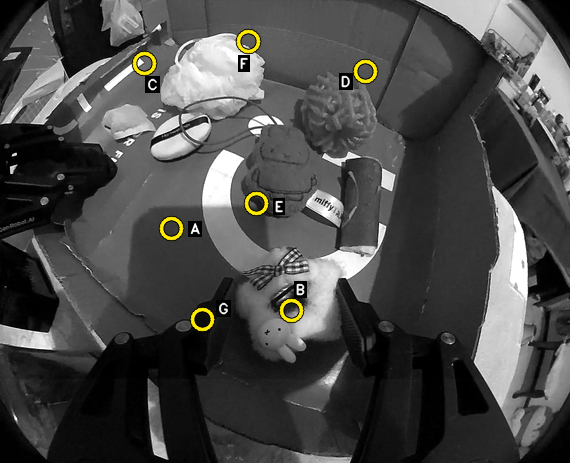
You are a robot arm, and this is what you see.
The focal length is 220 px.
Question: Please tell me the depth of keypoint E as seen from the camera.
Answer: Keypoint E appears at a camera distance of 14.8 centimeters.

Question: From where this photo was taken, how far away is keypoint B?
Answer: The depth of keypoint B is 10.4 centimeters.

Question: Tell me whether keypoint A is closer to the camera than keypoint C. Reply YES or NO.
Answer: YES.

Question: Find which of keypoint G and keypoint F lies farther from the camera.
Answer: Of keypoint G and keypoint F, the one sitting further away is keypoint F.

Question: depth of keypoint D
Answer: Keypoint D appears at a camera distance of 15.6 centimeters.

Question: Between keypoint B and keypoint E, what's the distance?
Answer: The distance of keypoint B from keypoint E is about 7.5 centimeters.

